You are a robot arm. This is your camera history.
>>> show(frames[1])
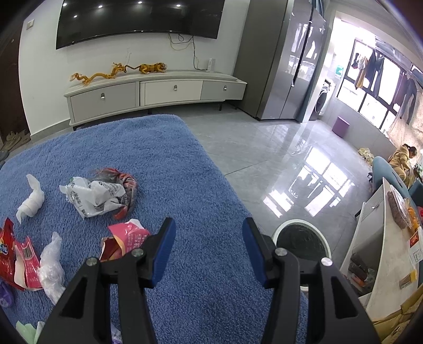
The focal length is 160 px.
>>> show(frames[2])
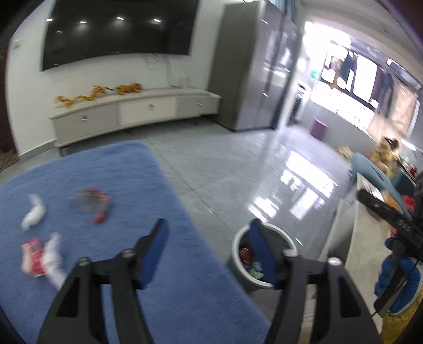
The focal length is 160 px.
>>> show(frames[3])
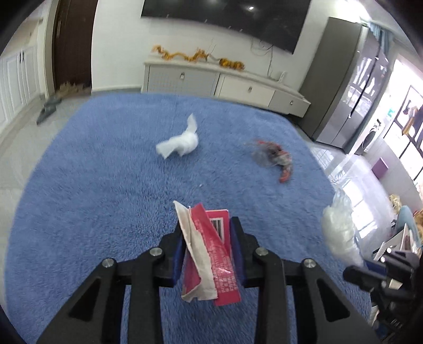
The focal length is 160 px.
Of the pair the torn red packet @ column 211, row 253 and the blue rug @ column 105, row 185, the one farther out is the blue rug.
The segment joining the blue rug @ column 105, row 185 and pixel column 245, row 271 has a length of eighteen centimetres.
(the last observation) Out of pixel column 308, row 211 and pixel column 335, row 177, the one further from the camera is pixel column 335, row 177.
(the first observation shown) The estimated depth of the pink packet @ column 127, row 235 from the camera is fifteen centimetres.
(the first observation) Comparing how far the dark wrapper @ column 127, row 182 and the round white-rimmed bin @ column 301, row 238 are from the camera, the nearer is the dark wrapper.
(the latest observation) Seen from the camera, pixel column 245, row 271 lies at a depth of seven centimetres.
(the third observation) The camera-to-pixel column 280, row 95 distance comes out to one hundred forty-one centimetres.
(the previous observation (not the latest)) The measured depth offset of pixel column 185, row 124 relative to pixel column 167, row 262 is one hundred sixty centimetres.
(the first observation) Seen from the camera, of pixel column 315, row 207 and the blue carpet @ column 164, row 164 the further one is pixel column 315, row 207.
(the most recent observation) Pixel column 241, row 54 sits one hundred twenty-four centimetres from the camera.
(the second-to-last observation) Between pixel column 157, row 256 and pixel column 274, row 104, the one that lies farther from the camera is pixel column 274, row 104.
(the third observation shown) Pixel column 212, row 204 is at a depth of twenty centimetres.
